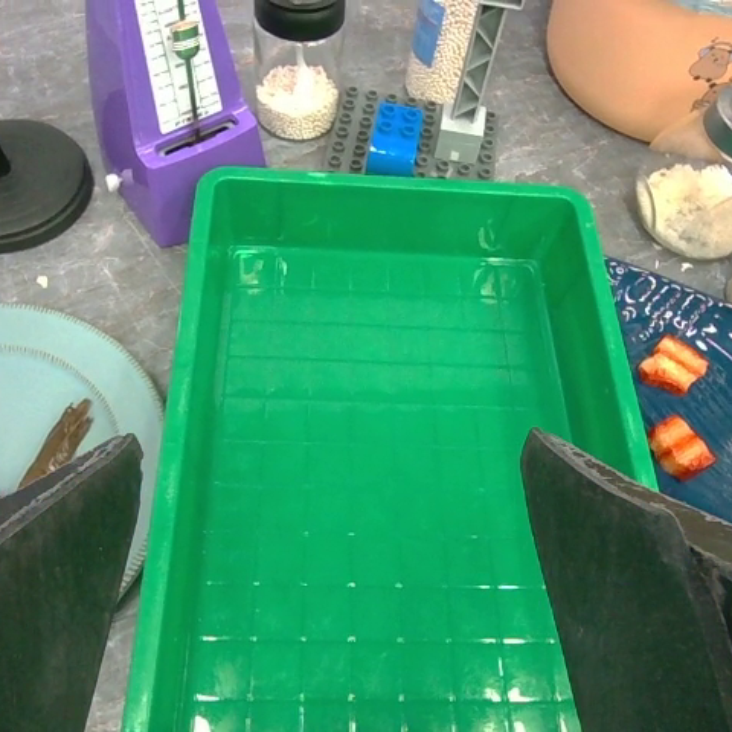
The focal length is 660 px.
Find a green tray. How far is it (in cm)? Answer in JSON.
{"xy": [400, 321], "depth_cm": 43.2}
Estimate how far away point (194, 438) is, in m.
0.348
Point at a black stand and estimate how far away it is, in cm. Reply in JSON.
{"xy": [5, 176], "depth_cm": 44.5}
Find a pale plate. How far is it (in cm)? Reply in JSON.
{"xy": [0, 362], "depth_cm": 38.8}
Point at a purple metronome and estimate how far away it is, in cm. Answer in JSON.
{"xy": [176, 121], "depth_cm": 40.0}
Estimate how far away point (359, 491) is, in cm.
37.4
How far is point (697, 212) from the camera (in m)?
0.443
